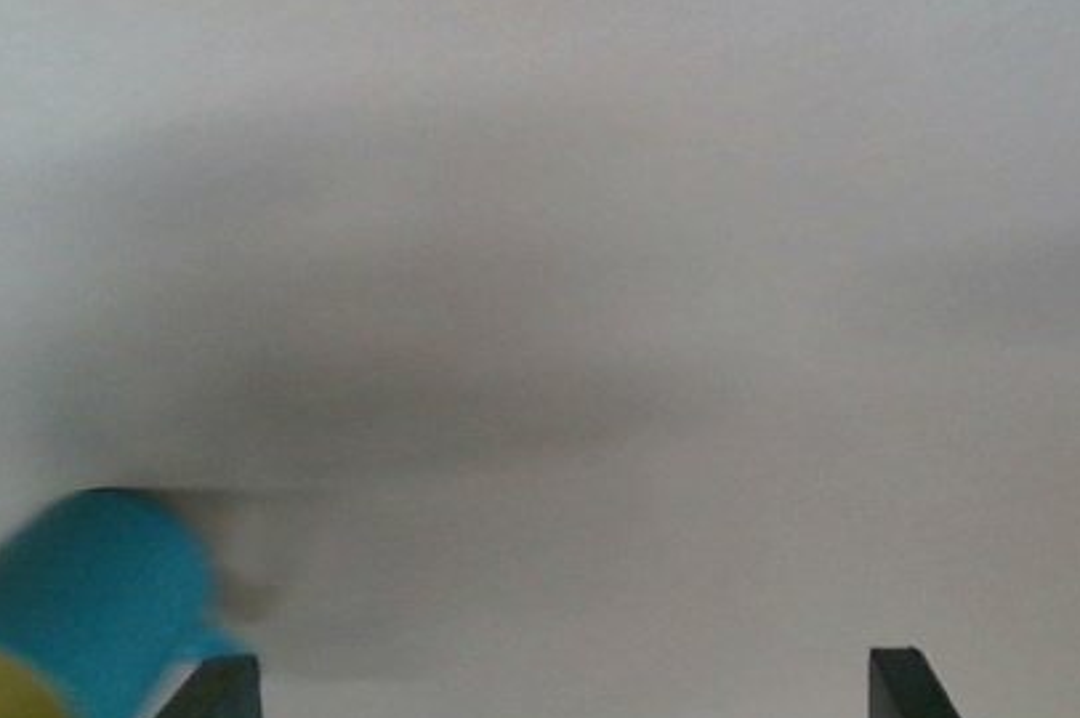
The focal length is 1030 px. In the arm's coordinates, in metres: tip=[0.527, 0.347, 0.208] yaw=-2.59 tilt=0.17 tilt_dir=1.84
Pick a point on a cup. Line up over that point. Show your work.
Cup: at (27, 714)
Where the gripper would land: (625, 295)
Error right in the image ≈ -0.205 m
Error up in the image ≈ -0.131 m
Image right, in the arm's axes = (cos(yaw), sin(yaw)) = (cos(-2.59), sin(-2.59)) = (-0.852, -0.524)
Image up, in the arm's axes = (-sin(yaw), cos(yaw)) = (0.524, -0.852)
Move = error right × image right + error up × image up = -0.205 × (-0.852, -0.524) + (-0.131) × (0.524, -0.852) = (0.106, 0.219) m
Goal = tip + move = (0.527, 0.347) + (0.106, 0.219) = (0.633, 0.566) m
Distance to move = √(0.106² + 0.219²) = 0.243 m
Lined up before moving (within 0.02 m)? 0.243 ≥ 0.02, so no
